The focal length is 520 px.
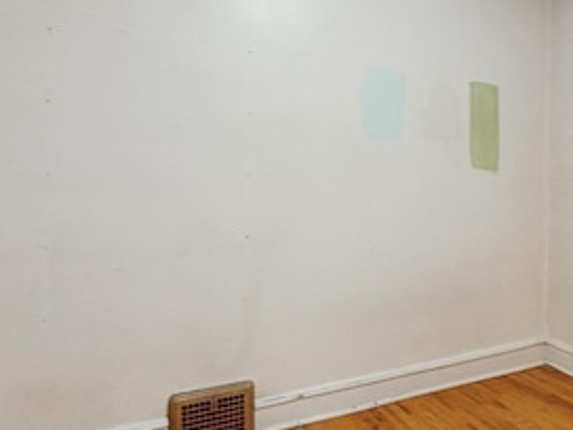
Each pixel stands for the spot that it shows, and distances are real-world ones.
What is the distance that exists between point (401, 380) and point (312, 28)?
190 cm

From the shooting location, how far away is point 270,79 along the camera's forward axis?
248 cm

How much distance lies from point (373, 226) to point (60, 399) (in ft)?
4.97

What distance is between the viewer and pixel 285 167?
8.36ft

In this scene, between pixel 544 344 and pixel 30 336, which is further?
pixel 544 344

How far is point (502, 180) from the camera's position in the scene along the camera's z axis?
2933mm

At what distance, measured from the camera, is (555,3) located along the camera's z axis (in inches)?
114

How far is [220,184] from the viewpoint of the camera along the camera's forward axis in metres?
2.47

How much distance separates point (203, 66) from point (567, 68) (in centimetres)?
212

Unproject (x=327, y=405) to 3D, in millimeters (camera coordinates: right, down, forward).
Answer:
(239, 936, 2700)

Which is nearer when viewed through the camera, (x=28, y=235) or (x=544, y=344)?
(x=28, y=235)

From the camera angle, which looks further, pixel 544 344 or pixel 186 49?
pixel 544 344

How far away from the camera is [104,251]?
2366 mm

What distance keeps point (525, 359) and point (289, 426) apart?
151cm

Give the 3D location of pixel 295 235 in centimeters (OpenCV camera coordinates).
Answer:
(7, 9, 260)

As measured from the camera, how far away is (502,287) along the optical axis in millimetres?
3006

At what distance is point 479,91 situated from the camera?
282 cm

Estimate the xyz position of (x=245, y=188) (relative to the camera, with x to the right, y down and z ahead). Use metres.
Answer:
(-0.16, -0.13, 2.51)

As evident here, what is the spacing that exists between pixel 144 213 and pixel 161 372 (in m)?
0.69

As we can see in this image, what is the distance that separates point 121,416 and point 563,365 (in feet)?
7.89

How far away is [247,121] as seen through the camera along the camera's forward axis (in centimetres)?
247
